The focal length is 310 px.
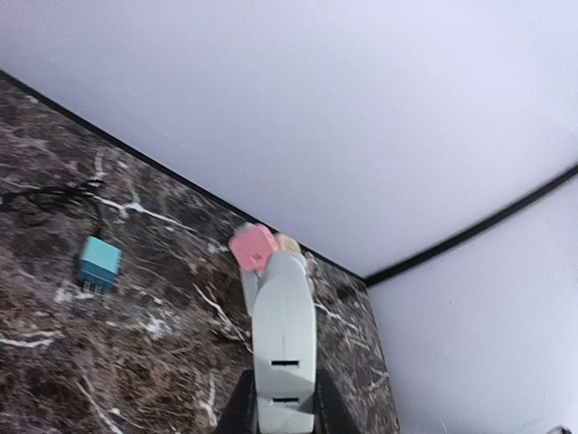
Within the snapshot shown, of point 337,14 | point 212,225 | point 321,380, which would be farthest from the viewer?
point 212,225

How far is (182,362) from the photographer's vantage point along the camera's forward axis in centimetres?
33.2

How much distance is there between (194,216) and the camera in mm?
474

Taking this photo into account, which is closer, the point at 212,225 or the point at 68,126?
the point at 68,126

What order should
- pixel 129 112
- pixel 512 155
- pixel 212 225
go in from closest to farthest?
pixel 129 112, pixel 212 225, pixel 512 155

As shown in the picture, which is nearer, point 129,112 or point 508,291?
point 129,112

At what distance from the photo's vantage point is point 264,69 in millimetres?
389

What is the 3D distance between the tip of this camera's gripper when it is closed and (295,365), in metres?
0.021

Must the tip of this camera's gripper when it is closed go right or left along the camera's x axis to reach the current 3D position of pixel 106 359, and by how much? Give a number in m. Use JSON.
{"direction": "left", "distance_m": 0.181}

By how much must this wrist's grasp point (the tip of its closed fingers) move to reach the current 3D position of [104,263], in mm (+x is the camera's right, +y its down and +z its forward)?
(-187, -7, 194)

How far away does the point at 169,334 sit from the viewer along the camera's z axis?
33.7cm

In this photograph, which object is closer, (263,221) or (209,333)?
(209,333)

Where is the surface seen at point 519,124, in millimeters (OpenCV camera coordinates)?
(520, -205, 516)

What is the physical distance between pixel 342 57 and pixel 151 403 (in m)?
0.491

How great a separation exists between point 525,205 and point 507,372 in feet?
1.619

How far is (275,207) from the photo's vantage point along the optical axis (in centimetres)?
63.1

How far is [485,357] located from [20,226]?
1.017 meters

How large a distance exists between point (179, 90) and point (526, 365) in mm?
1005

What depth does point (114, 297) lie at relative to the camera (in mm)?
303

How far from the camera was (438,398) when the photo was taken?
0.711 meters

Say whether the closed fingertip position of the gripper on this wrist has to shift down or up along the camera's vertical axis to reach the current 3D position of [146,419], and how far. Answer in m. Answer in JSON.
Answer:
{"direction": "down", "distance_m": 0.156}

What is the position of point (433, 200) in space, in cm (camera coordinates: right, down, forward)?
(37.6, -4.5, 70.2)

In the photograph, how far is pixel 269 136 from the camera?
0.485m

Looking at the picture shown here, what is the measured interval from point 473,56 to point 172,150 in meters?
0.518

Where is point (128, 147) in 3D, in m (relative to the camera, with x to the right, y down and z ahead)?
(-0.232, -0.107, 0.426)

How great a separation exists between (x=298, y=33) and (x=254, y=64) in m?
0.073

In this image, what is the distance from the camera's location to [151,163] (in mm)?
452
